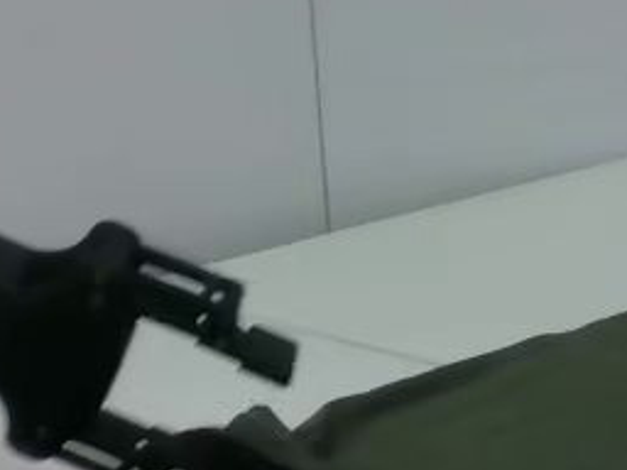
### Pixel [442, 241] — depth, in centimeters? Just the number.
101.7

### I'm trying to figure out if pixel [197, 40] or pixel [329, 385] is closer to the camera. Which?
pixel [329, 385]

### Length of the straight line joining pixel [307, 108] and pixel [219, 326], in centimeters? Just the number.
55.4

